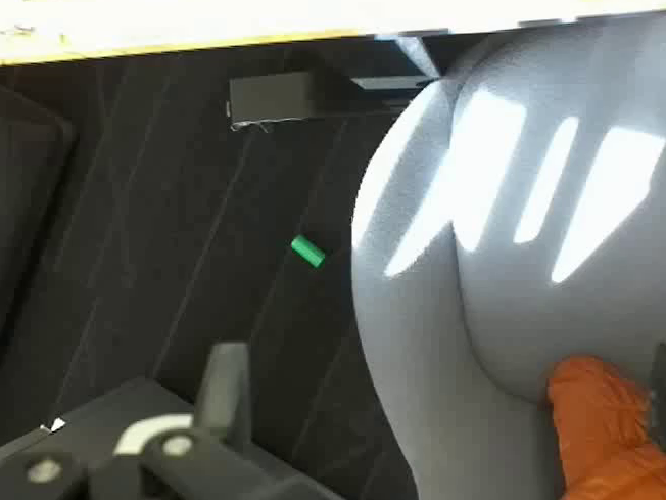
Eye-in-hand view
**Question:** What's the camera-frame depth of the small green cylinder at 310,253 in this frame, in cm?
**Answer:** 128.3

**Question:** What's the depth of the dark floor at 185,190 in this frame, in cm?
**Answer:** 133.4

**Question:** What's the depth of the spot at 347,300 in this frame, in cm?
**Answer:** 128.2

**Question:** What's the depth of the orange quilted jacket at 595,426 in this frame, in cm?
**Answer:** 76.1

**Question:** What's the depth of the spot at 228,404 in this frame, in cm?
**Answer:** 12.8

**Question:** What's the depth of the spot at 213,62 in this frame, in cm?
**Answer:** 130.5

